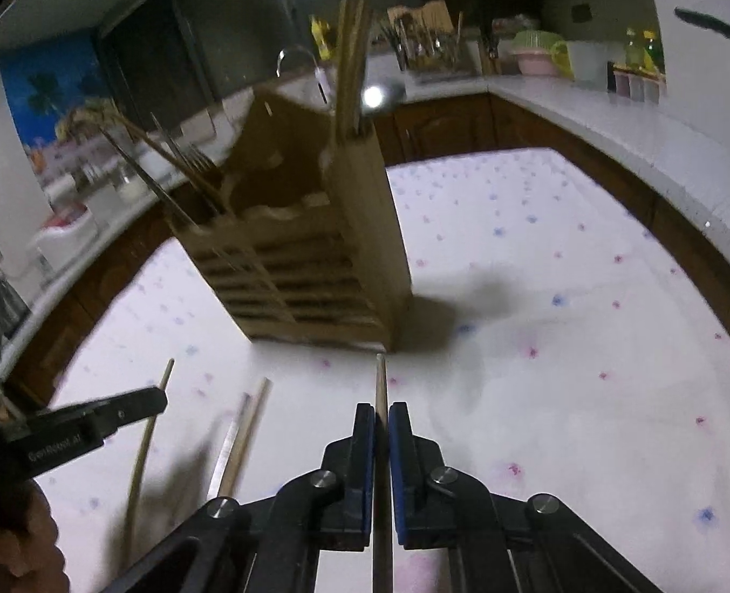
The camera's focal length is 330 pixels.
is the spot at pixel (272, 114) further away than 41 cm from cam Nope
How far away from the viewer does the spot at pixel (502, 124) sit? 93.0 cm
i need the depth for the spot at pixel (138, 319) 39.7 cm
